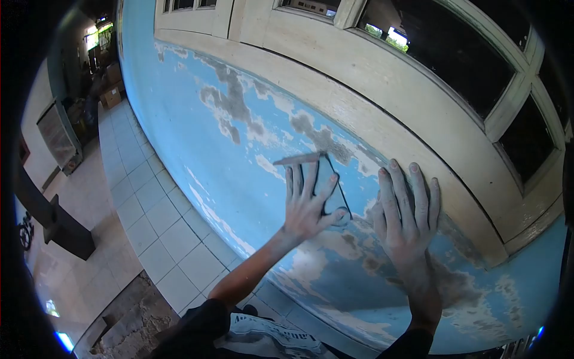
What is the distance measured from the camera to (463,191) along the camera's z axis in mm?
151

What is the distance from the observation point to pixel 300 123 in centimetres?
25.3

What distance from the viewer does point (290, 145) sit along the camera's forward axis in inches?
11.50

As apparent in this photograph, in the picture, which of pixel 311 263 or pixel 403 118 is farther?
pixel 311 263

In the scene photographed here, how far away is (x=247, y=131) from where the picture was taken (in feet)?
1.125

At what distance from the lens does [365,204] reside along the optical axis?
26.4 cm

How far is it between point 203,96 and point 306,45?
30.9 centimetres

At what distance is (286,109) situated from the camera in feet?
0.831

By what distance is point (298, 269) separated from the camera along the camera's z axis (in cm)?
63.9

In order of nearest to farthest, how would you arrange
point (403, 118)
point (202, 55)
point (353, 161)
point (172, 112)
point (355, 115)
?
point (403, 118) → point (355, 115) → point (353, 161) → point (202, 55) → point (172, 112)

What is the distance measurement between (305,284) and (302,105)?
27.84 inches

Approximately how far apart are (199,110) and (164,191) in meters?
1.522

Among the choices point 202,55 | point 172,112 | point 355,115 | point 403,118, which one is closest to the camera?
point 403,118

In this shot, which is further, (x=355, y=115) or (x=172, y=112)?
(x=172, y=112)

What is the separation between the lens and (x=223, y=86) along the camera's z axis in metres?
0.306

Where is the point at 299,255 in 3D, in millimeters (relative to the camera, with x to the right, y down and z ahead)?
(7, 226, 549)

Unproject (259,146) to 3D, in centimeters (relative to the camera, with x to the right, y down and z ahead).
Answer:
(-7.2, -7.2, 34.7)

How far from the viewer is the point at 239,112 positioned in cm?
32.3

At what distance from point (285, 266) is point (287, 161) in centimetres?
56.0

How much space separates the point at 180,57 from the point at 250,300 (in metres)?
1.486

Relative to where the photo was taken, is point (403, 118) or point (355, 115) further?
point (355, 115)

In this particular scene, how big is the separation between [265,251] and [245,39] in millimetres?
376

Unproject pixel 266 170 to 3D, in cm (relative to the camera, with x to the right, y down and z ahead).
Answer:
(-6.2, -2.8, 37.8)
